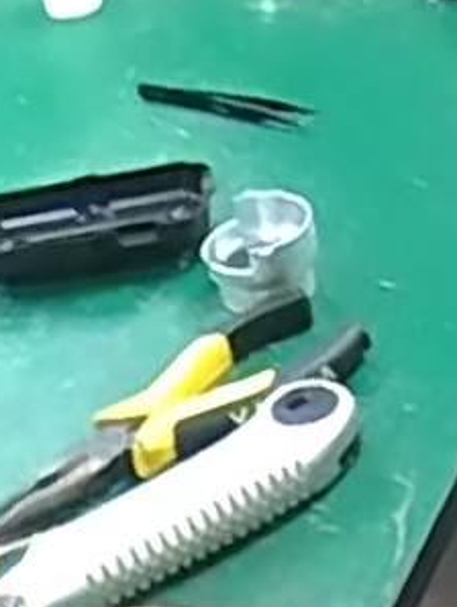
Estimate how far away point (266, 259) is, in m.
0.526
